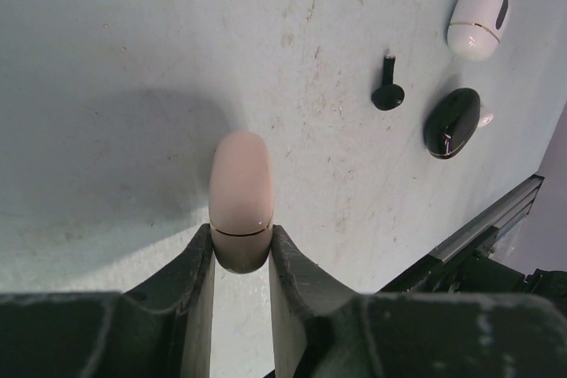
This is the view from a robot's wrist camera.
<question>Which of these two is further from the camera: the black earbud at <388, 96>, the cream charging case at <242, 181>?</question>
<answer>The black earbud</answer>
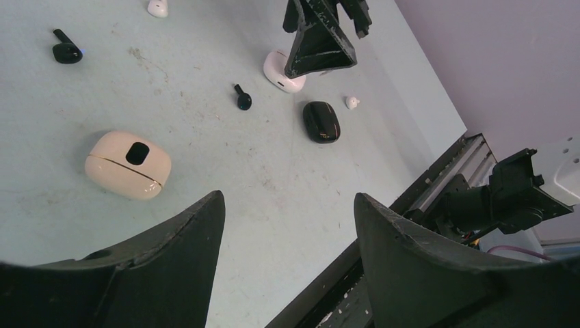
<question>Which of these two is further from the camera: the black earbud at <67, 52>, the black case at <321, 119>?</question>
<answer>The black case</answer>
